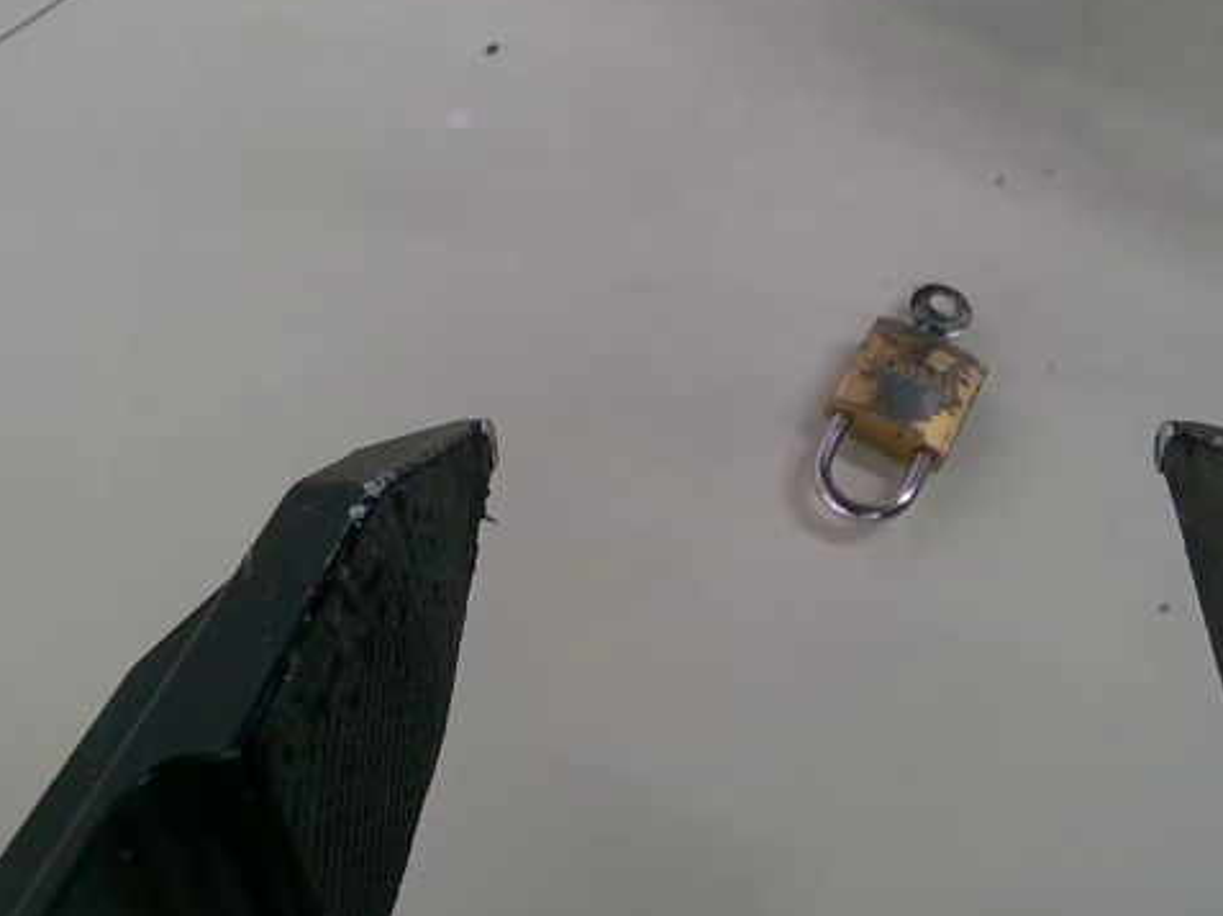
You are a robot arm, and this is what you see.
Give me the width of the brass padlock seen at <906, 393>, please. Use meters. around 0.023 m
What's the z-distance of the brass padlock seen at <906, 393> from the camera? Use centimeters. around 18.6 cm
